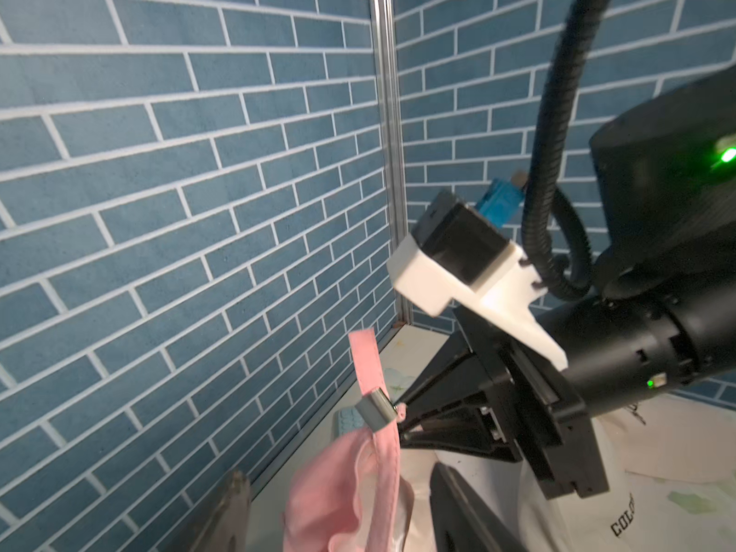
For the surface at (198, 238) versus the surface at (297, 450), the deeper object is the surface at (297, 450).
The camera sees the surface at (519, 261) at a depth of 146 millimeters.
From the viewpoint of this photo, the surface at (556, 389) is 142 millimeters away.
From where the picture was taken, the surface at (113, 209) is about 315 millimeters away.
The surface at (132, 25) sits 314 millimeters from the camera.
